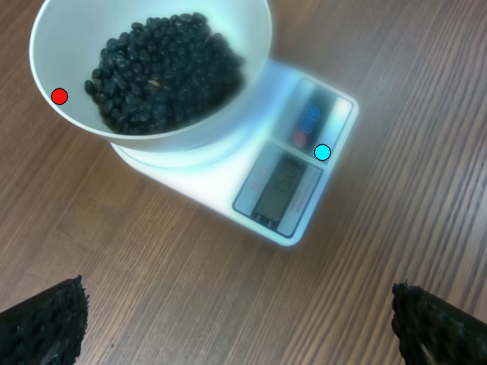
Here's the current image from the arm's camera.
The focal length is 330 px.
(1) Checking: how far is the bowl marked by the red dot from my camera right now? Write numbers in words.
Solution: nine inches
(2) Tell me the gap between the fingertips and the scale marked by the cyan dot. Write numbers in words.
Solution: eight inches
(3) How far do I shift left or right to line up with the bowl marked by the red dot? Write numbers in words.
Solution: five inches to the left
